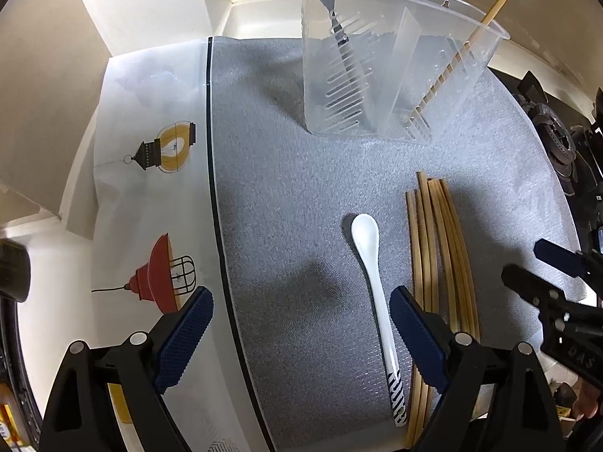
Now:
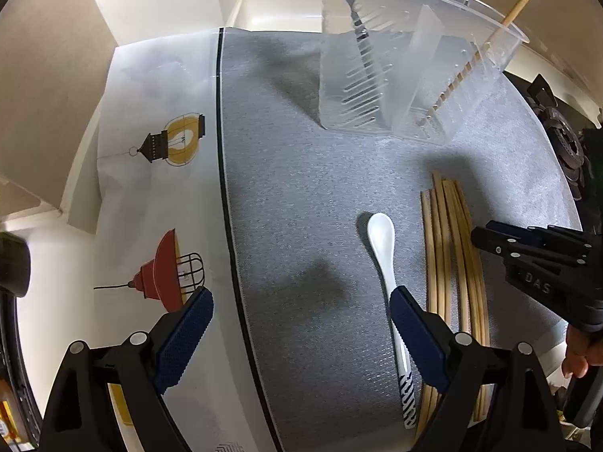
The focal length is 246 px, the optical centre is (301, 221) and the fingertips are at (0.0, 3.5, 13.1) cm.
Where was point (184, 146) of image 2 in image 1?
[176, 153]
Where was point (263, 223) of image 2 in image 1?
[251, 226]
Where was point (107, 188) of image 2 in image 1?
[104, 195]
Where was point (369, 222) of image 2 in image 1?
[353, 223]
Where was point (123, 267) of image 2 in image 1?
[119, 270]
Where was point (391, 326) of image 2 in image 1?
[378, 325]
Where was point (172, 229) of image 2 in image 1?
[165, 234]
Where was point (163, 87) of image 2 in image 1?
[155, 96]
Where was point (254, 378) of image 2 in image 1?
[244, 376]
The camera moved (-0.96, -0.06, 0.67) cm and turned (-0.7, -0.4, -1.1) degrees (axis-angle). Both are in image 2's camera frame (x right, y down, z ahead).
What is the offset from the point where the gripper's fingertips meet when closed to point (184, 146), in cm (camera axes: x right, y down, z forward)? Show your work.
In image 1: (176, 153)
Lens distortion: too large to triangulate
Depth by eye ≈ 21.3 cm
Right of the camera ≈ -11.4 cm
Down from the camera ≈ -7.3 cm
Offset = (right, down, depth) − fingertips = (-11.4, -7.3, 21.3) − (0.0, 3.5, 13.1) = (-11.4, -10.8, 8.2) cm
If I closed now, would that point be between the fingertips? no
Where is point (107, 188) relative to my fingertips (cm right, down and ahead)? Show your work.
In image 1: (104, 195)
Lens distortion: too large to triangulate
Depth by eye ≈ 18.5 cm
Right of the camera ≈ -19.1 cm
Down from the camera ≈ -3.2 cm
Offset = (right, down, depth) − fingertips = (-19.1, -3.2, 18.5) − (0.0, 3.5, 13.1) = (-19.1, -6.7, 5.4) cm
If I closed now, would that point be between the fingertips? no
